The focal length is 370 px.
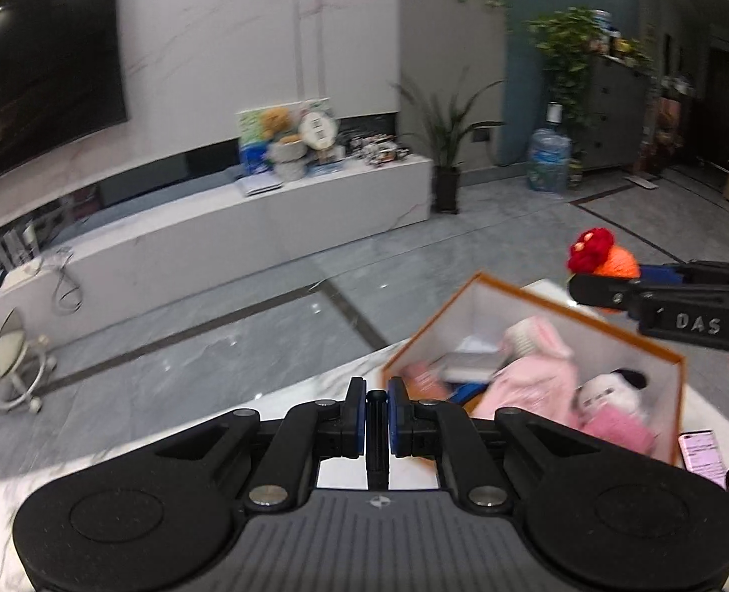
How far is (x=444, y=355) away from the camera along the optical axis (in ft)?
1.529

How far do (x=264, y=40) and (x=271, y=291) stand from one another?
102.8 cm

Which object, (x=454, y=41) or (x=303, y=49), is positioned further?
(x=454, y=41)

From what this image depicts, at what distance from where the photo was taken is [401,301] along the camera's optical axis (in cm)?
128.1

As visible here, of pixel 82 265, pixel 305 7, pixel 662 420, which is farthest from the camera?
pixel 305 7

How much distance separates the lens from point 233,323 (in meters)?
1.225

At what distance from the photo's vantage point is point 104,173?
3.806ft

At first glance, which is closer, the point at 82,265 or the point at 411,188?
the point at 82,265

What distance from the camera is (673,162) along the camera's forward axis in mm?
3347

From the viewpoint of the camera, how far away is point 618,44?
202.7 centimetres

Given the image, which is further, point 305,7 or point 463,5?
point 463,5

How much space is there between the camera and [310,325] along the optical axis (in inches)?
47.30

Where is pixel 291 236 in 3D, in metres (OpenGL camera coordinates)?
(-0.295, 0.237, -1.470)

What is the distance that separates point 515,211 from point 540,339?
1698 millimetres

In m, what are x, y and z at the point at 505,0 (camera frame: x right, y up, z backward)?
(0.805, 1.747, -1.561)

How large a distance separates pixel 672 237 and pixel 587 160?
0.832 metres

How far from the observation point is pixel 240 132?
1379 mm

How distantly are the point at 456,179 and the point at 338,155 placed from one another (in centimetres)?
62.0

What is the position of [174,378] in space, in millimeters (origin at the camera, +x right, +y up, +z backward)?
(-583, -250, -1022)

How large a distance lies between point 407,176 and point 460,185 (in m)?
0.699

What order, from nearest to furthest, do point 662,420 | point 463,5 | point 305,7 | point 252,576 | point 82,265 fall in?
point 252,576, point 662,420, point 82,265, point 305,7, point 463,5

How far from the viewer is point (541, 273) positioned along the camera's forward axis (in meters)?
1.392

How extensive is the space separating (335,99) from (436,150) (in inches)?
21.95
